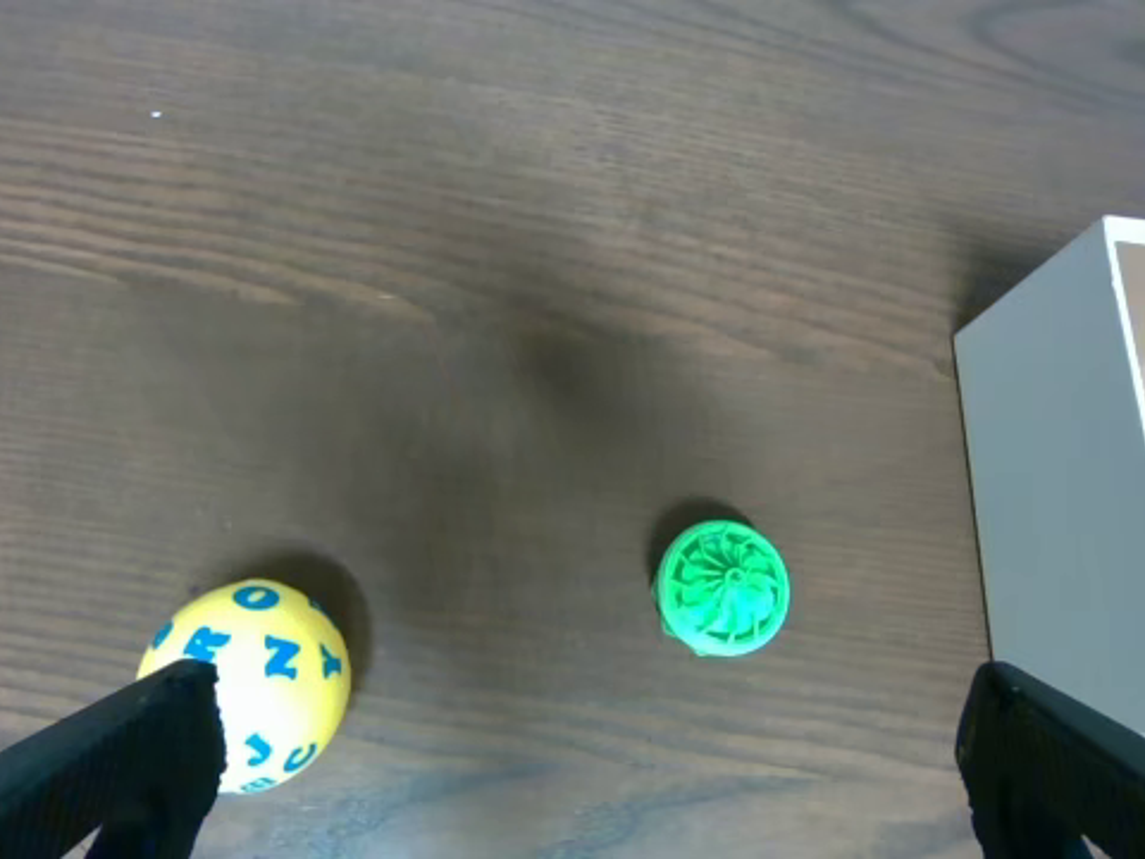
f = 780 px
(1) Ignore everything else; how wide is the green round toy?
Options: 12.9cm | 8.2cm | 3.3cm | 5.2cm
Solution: 5.2cm
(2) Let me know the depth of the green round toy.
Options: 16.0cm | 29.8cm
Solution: 29.8cm
